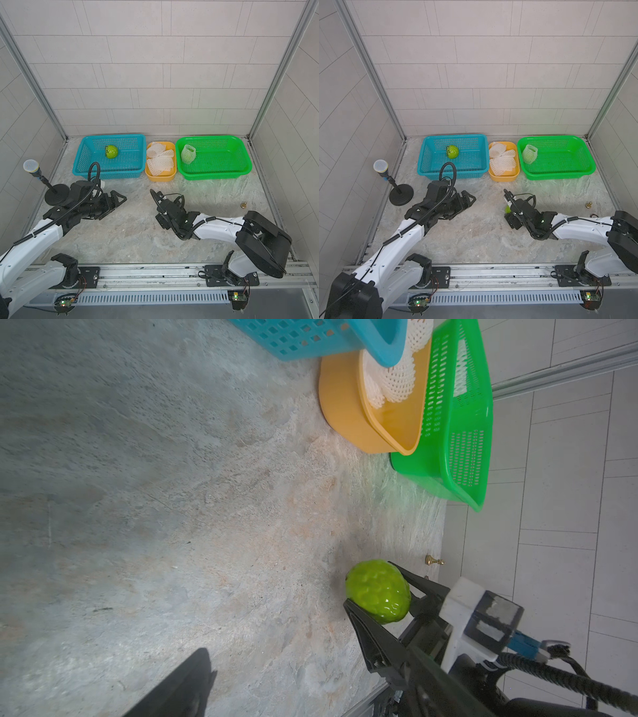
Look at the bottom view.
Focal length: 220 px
the fruit at (378, 591) offset from gripper (L/R): 8 centimeters to the right
the fruit at (378, 591) forward offset from the jaw tips along the tool axis: 13 centimeters
